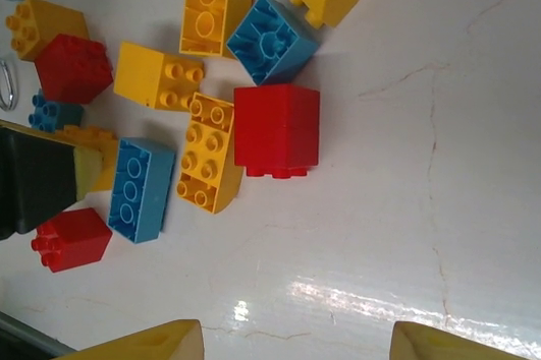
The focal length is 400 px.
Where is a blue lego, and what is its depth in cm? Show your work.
Pixel: (274, 45)
Edges: (242, 22), (301, 69)
Apparent size = sqrt((301 - 242)^2 + (69 - 22)^2) = 75 px
Real size: about 3.8 cm
Depth = focal length * real size / apparent size = 400 * 3.8 / 75 = 20.3 cm
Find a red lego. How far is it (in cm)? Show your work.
Pixel: (276, 116)
Edges: (277, 84), (277, 178)
Apparent size = 178 - 84 = 94 px
Real size: about 4.4 cm
Depth = focal length * real size / apparent size = 400 * 4.4 / 94 = 18.7 cm
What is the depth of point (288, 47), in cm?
20.1
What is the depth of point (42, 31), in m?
0.270
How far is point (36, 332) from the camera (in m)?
0.398
